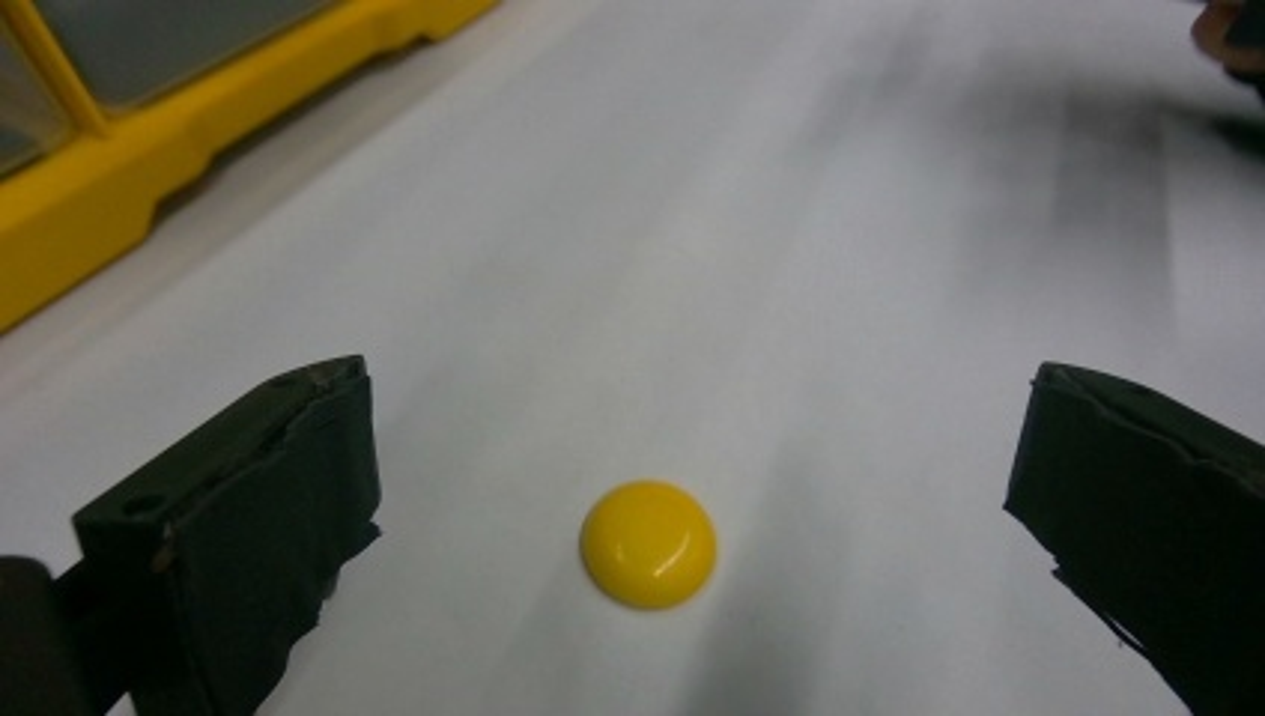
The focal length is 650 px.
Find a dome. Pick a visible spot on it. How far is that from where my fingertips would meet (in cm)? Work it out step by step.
Where the fingertips would meet: at (687, 401), depth ≈ 11.4 cm
Dome: at (648, 544), depth ≈ 13.9 cm
Ahead = object depth - fingertip depth = 13.9 - 11.4 = 2.5 cm
Right of the fingertips ≈ -0.6 cm
Down from the fingertips ≈ 3.2 cm
Distance = sqrt(ahead^2 + right^2 + down^2) = sqrt(2.5^2 + (-0.6)^2 + 3.2^2) = 4.1 cm
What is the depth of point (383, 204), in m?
0.21
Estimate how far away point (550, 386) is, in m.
0.17
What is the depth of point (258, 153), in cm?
21.7
